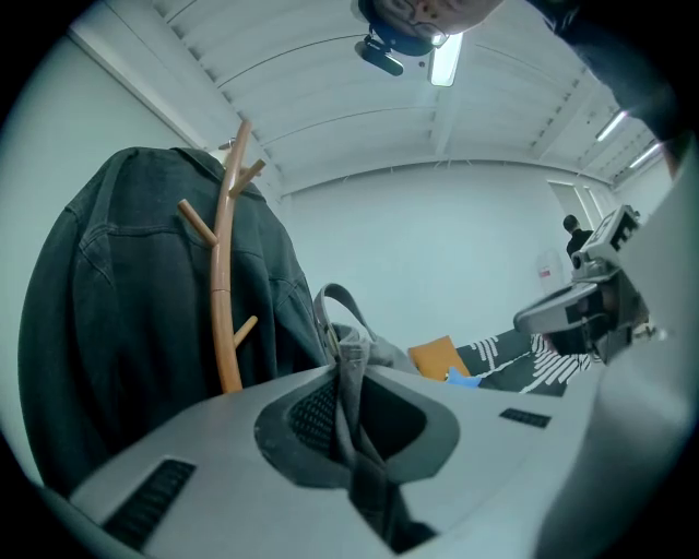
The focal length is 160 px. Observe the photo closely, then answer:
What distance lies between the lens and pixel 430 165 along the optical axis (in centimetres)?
182.1

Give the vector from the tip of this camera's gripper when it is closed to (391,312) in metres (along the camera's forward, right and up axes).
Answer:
(1.483, 0.414, -0.260)

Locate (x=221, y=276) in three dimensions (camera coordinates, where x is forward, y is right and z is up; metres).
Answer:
(0.229, -0.208, 0.007)

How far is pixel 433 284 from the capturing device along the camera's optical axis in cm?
157.7

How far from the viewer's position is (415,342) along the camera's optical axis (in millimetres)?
1502

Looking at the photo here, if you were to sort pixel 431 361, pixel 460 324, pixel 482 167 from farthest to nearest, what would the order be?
pixel 482 167 > pixel 460 324 > pixel 431 361

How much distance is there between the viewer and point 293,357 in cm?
32.6

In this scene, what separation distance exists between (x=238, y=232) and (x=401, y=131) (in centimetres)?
217.3

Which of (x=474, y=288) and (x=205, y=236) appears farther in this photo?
(x=474, y=288)

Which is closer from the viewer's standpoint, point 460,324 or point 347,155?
point 460,324

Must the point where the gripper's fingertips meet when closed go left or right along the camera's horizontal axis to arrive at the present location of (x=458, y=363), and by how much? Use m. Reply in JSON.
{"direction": "right", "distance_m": 0.935}

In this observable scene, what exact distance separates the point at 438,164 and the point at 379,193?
97.2 cm

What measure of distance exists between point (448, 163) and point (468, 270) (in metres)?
1.463

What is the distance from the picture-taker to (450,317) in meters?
1.488

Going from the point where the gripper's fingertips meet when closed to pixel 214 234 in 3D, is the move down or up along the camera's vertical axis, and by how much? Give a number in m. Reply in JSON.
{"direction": "up", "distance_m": 0.136}

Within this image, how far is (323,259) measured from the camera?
5.943 ft

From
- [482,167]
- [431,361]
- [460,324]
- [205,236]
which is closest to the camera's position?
[205,236]

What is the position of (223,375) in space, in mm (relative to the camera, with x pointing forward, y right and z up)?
(193, -189, -141)

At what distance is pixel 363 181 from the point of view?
6.316ft

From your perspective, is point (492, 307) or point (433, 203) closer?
point (492, 307)

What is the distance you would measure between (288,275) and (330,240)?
1522 millimetres

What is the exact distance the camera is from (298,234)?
1930 millimetres

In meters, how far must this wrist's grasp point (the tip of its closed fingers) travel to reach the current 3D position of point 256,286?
0.278

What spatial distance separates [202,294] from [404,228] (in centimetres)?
183.9

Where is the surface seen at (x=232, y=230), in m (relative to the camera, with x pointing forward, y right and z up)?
(0.283, -0.234, 0.101)

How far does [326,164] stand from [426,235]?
1.540 m

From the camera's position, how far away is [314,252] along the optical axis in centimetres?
184.7
